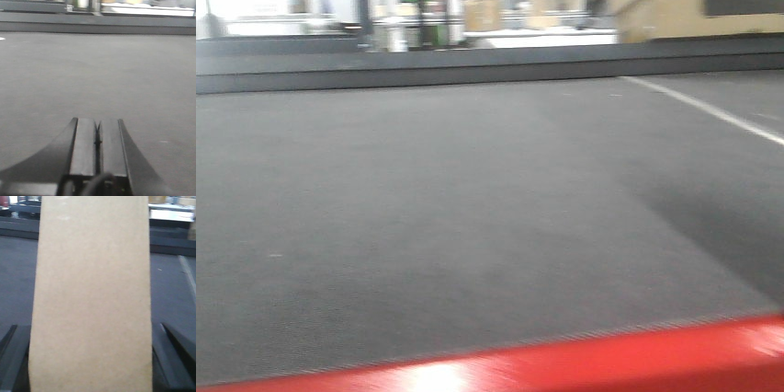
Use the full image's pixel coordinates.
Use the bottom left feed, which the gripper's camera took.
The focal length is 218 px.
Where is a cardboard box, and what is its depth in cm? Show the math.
Location: (92, 290)
Edge pixels: (35, 285), (150, 285)
Apparent size = 150 - 35 = 115 px
Physical size ≈ 4.5 cm
Depth = focal length × physical size / apparent size = 218 × 4.5 / 115 = 8.5 cm
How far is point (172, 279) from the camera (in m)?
0.838
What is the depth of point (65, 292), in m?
0.085
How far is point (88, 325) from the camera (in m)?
0.083
